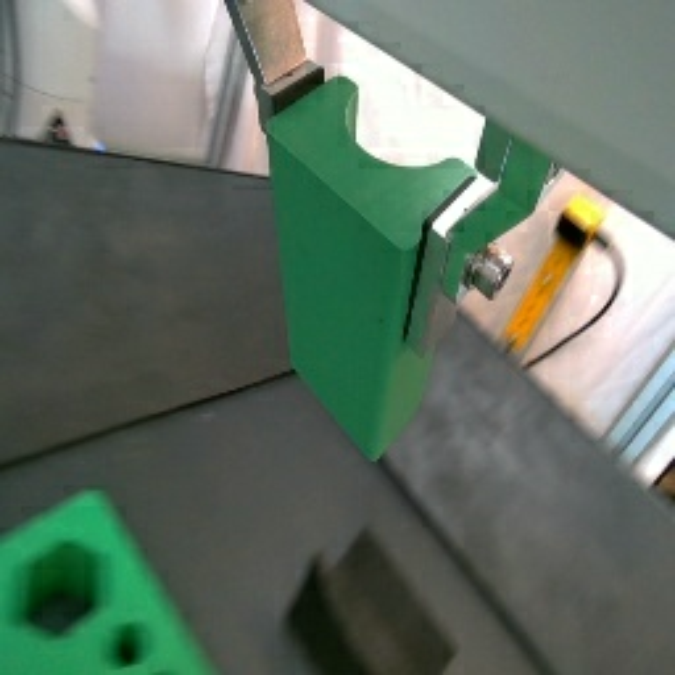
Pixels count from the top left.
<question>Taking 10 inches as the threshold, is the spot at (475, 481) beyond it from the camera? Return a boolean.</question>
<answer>True</answer>
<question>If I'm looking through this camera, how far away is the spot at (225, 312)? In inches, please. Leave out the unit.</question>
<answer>20.3</answer>
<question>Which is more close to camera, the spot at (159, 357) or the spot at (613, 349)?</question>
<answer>spot at (159, 357)</answer>
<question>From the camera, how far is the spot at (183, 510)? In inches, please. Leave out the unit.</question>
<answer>15.5</answer>
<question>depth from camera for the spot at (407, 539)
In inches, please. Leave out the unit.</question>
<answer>19.4</answer>
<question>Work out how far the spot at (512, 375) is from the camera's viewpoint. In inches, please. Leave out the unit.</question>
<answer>22.2</answer>
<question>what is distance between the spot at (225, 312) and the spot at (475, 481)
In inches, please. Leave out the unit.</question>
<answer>14.0</answer>
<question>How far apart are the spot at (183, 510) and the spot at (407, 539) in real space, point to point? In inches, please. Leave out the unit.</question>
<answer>10.2</answer>
